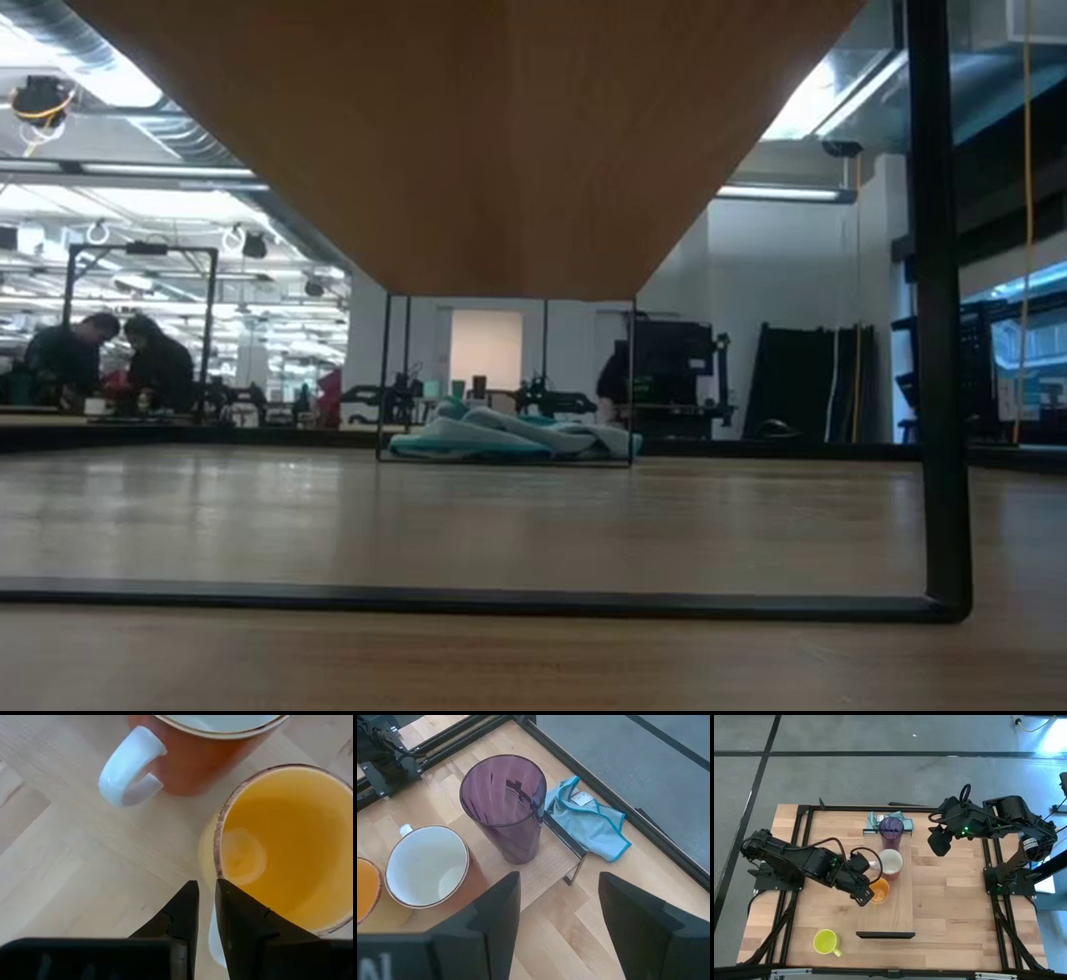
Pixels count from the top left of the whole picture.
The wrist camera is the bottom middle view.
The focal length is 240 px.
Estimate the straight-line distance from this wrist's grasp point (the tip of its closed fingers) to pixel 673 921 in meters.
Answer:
0.051

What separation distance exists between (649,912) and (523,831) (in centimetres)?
20.6

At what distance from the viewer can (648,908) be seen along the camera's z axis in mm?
73

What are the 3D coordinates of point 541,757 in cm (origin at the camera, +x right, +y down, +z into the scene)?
(2.1, -24.5, 65.1)

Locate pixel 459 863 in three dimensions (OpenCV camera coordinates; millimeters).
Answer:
(-82, 17, 264)

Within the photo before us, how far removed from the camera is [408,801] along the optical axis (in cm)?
61.8

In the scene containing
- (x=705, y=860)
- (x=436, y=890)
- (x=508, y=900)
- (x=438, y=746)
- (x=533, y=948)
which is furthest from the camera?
(x=705, y=860)

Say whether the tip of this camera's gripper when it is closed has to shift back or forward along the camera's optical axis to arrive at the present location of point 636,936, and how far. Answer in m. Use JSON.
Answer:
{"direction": "back", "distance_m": 0.035}

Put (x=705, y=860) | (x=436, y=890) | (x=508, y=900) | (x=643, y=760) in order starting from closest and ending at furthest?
(x=508, y=900) < (x=436, y=890) < (x=705, y=860) < (x=643, y=760)

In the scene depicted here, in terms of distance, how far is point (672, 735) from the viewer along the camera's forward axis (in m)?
1.766

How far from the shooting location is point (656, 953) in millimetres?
64

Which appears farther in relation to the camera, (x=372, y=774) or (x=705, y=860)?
(x=705, y=860)

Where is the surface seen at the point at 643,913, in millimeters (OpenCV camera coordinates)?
(33, 20, 70)

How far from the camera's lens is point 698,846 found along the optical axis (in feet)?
4.627

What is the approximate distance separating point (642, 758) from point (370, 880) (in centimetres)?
184.6

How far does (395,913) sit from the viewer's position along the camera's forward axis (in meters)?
0.315

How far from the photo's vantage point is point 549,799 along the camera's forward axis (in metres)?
0.574

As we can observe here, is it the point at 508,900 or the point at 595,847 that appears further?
the point at 595,847

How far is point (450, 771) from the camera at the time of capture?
64.9 cm

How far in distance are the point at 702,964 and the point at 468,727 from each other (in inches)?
30.50

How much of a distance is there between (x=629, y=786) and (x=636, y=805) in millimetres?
151

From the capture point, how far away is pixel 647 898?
0.081 meters

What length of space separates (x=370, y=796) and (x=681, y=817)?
161.7 cm

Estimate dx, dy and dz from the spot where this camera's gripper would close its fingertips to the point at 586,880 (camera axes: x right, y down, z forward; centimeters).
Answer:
(10.2, 5.1, 40.3)

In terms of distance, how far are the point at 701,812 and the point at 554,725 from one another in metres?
1.233

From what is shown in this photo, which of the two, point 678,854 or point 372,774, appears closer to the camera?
point 678,854

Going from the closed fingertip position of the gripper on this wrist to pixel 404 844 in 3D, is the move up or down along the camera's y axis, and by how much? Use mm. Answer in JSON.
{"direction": "up", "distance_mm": 23}
